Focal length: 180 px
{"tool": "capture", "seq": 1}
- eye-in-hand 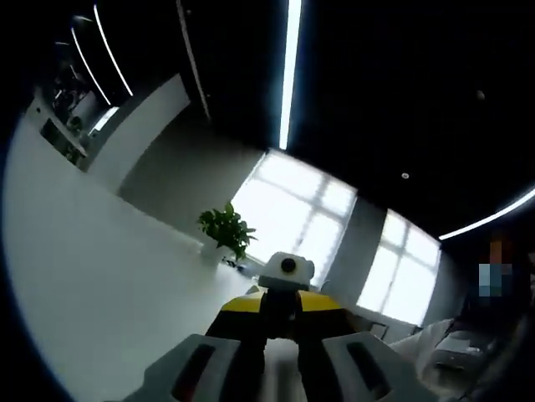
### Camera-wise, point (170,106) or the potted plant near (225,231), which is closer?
potted plant near (225,231)

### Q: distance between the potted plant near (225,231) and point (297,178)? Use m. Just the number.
2.09

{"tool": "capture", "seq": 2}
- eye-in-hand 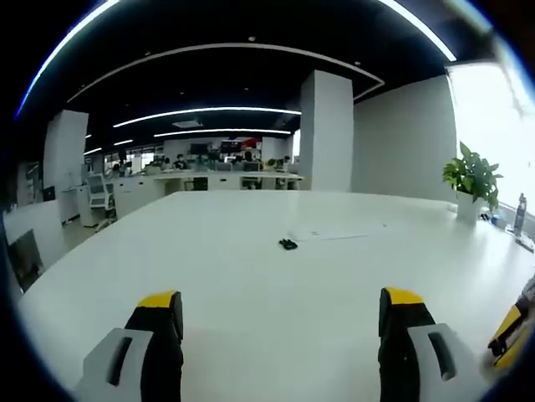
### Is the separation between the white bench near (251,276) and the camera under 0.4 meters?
yep

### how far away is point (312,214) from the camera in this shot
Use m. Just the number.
0.46

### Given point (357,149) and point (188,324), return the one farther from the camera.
point (357,149)

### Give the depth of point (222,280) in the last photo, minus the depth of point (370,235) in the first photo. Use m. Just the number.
-2.36

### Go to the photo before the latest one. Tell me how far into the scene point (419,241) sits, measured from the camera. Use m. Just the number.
2.46

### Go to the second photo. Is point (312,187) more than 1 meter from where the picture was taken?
yep

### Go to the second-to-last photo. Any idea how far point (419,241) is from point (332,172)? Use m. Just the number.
2.14

